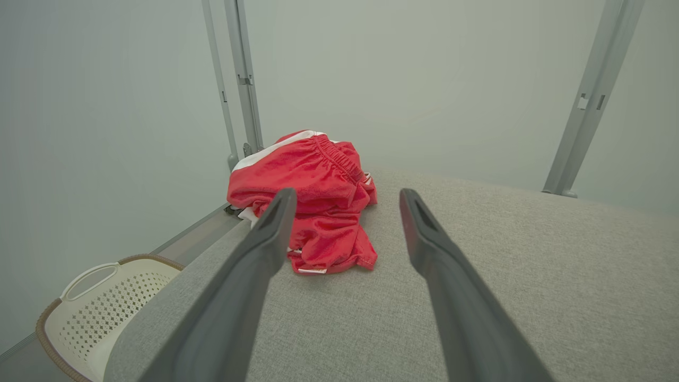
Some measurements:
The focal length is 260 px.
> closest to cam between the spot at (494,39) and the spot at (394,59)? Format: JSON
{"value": "spot at (494,39)"}
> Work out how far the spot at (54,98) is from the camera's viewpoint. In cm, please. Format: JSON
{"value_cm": 45.1}
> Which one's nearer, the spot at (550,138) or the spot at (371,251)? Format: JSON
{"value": "spot at (371,251)"}
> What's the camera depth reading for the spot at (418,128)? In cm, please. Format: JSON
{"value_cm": 77.0}
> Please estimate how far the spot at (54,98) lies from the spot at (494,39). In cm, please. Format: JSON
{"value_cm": 92.4}
